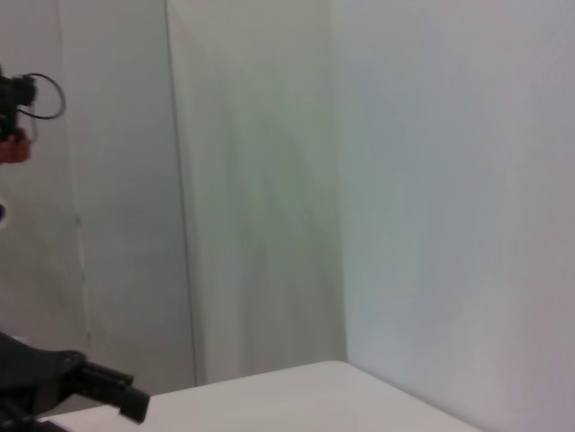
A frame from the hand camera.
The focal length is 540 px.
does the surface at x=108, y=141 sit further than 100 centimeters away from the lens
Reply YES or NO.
YES.
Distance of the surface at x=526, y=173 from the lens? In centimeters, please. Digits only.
51.7
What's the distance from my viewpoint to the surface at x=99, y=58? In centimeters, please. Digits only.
148.3
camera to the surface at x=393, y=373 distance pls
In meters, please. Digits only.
0.739
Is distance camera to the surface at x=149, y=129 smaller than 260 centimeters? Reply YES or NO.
YES.
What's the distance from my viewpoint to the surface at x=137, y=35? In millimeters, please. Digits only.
1512
